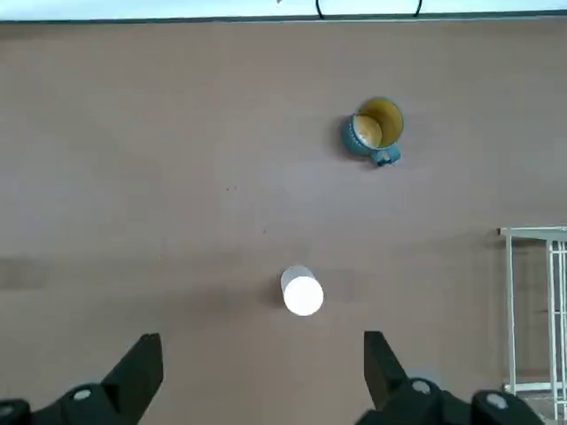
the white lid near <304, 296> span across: 5.7 centimetres.
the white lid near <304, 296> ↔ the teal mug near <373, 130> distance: 32.0 centimetres.
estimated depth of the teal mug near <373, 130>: 61.1 centimetres.
